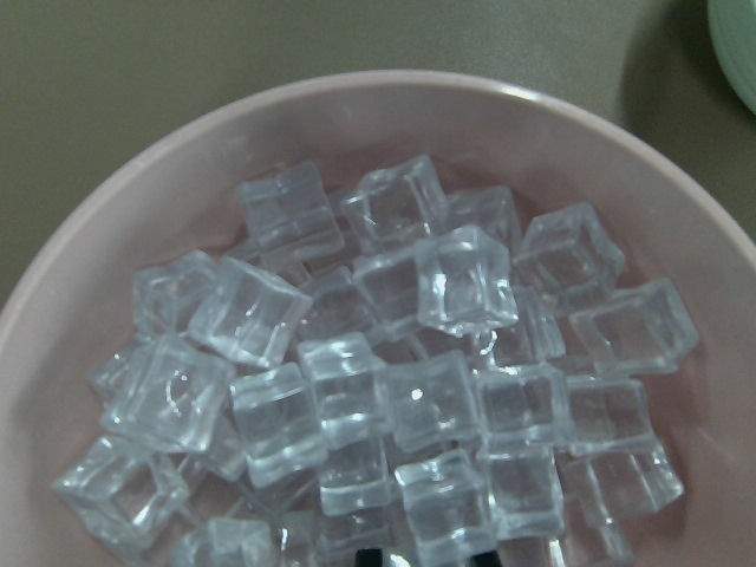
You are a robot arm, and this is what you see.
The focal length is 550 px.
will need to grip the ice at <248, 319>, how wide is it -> 25 millimetres
